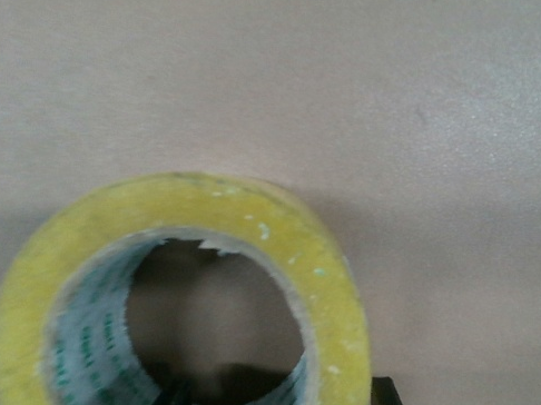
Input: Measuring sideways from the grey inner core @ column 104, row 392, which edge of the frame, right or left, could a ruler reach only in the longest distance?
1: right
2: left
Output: 1: right
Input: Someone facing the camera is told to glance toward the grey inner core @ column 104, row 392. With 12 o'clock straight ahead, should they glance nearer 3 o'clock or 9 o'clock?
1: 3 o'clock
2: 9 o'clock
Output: 1: 3 o'clock
